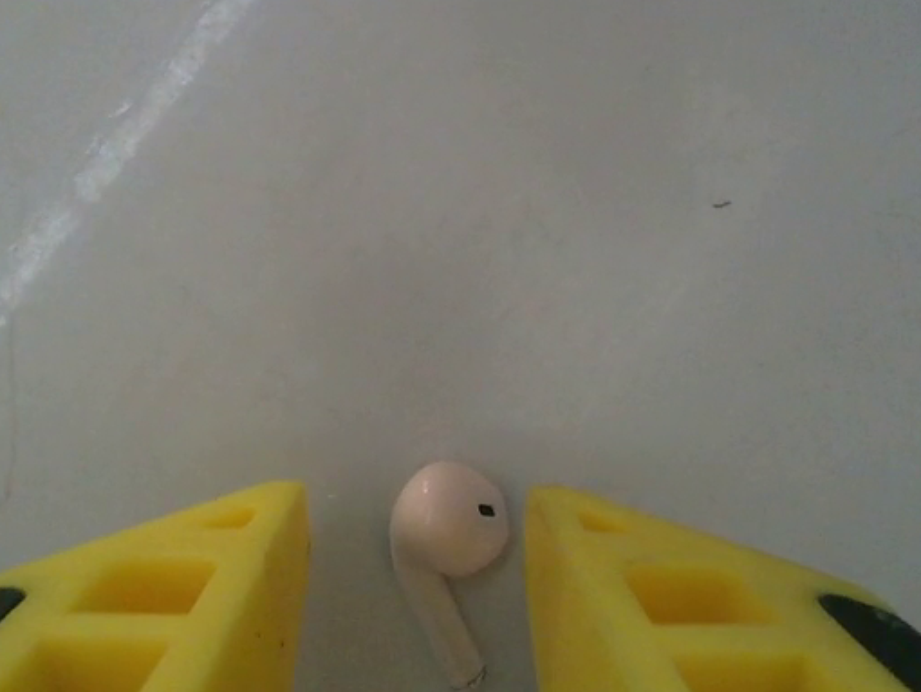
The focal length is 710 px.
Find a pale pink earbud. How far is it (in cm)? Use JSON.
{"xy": [446, 539], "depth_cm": 10.2}
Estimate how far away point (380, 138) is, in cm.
11.3
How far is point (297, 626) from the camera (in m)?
0.088
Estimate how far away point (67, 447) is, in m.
0.108
